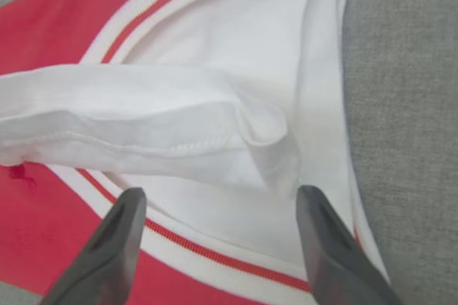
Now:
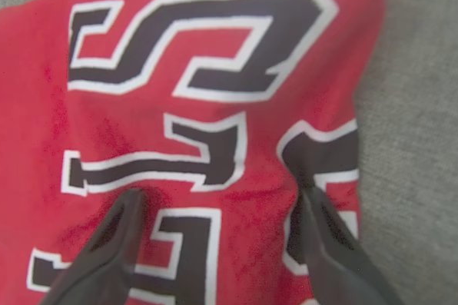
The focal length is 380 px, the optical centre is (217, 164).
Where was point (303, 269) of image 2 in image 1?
moved
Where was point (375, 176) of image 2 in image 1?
moved
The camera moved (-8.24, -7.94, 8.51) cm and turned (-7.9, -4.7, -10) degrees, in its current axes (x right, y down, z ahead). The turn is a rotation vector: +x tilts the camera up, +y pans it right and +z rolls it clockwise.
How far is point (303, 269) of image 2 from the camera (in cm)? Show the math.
In image 1: it moved, so can't triangulate
Depth ≈ 9.2 cm
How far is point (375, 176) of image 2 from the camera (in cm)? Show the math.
In image 1: it moved, so can't triangulate
Depth ≈ 8.9 cm
